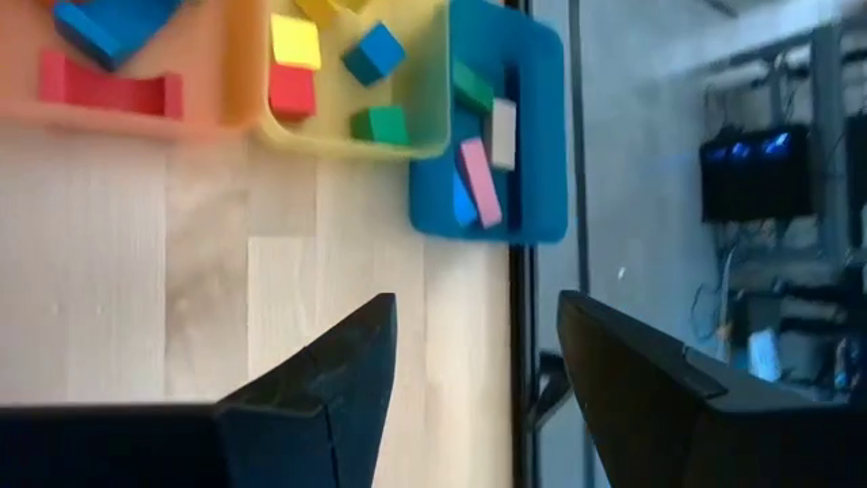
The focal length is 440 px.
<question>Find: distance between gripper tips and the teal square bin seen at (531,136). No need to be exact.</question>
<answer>around 33 centimeters</answer>
